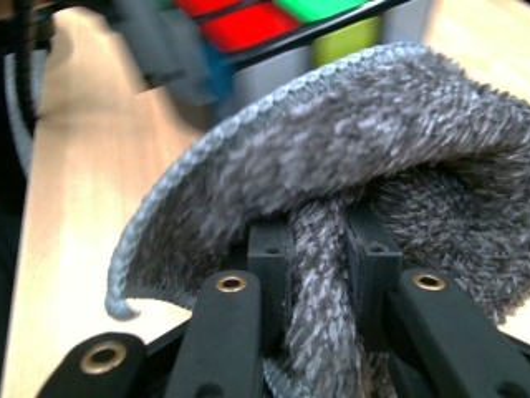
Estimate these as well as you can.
depth reading for the surface at (224, 346) (centimeters) = 5
estimated depth of the surface at (267, 159) (centimeters) = 7
the surface at (191, 265) range from camera (centimeters) = 8
spatial distance the surface at (224, 346) to the surface at (267, 159) (centimeters) = 4
